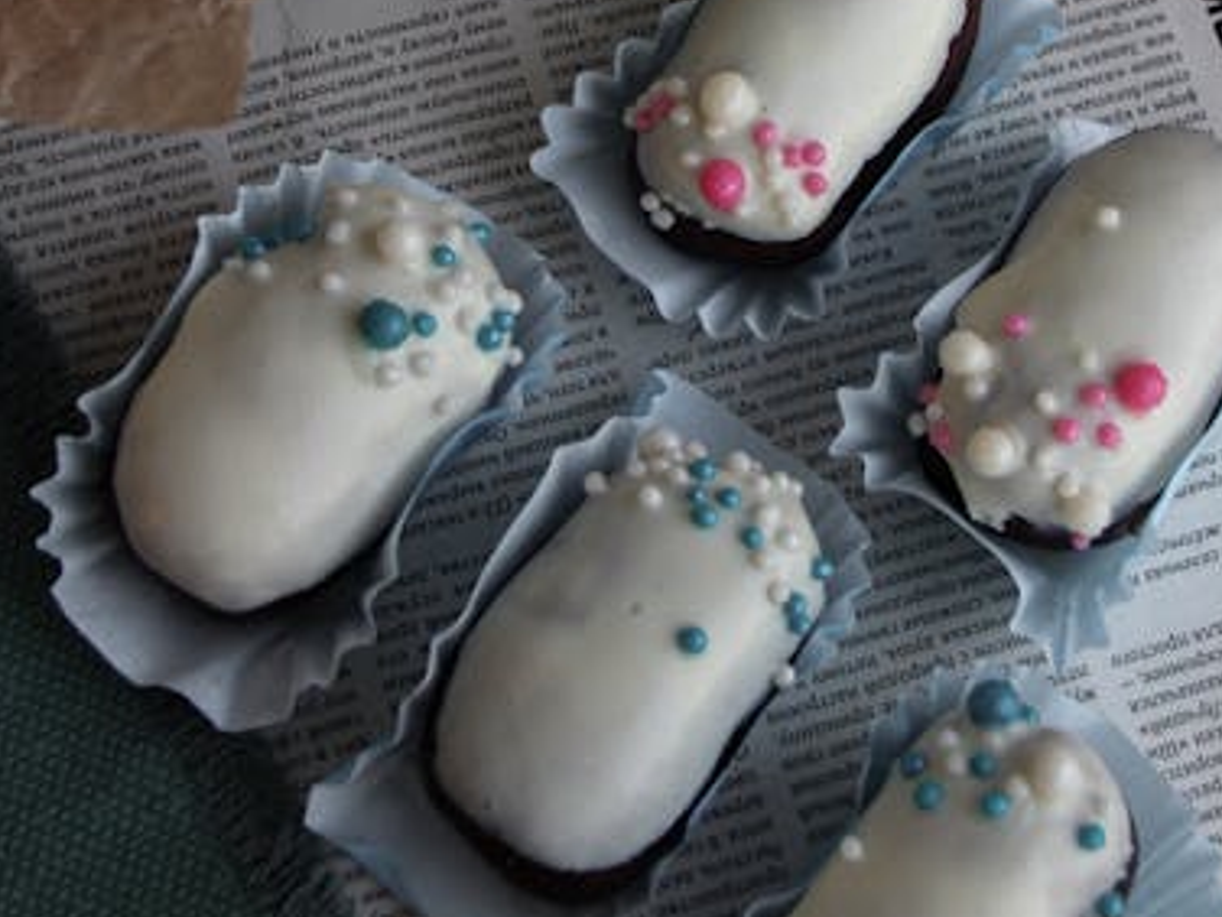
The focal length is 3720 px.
object length the blue paper cupcake liner near (398,765) = 9.0 centimetres
the blue paper cupcake liner near (398,765) observed depth = 57.4 centimetres
the blue paper cupcake liner near (398,765) measured width = 4.9 centimetres
